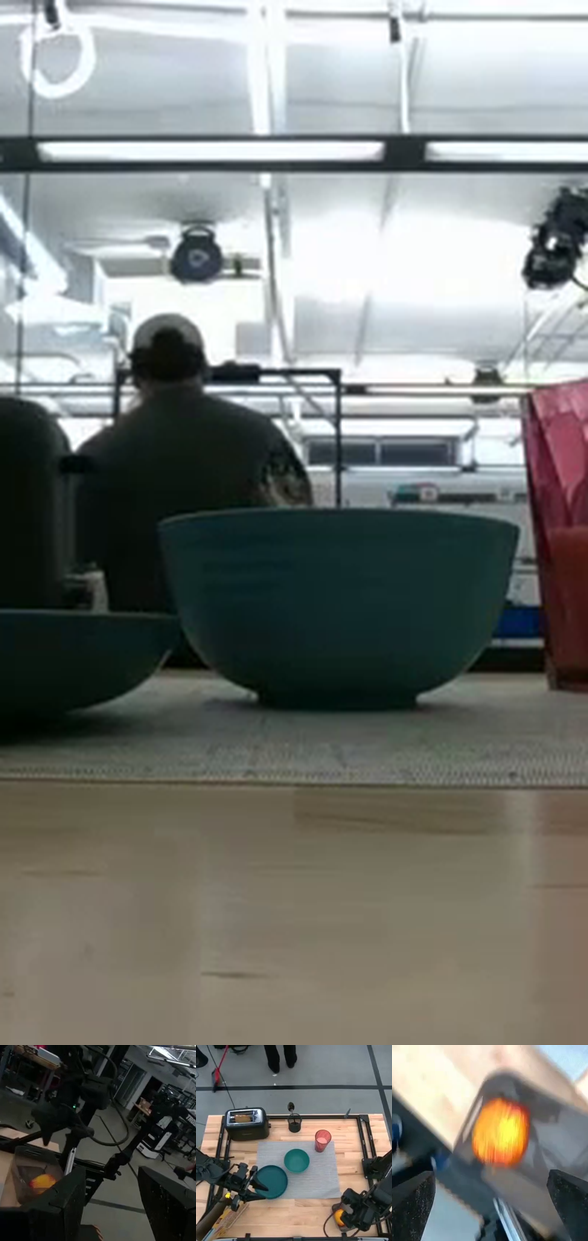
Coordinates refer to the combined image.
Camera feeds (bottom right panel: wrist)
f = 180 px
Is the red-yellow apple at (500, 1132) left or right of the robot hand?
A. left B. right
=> B.
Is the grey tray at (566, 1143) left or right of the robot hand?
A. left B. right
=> B.
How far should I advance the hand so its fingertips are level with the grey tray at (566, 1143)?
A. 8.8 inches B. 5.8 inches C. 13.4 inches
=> B.
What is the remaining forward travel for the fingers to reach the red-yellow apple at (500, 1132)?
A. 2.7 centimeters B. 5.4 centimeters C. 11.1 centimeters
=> C.
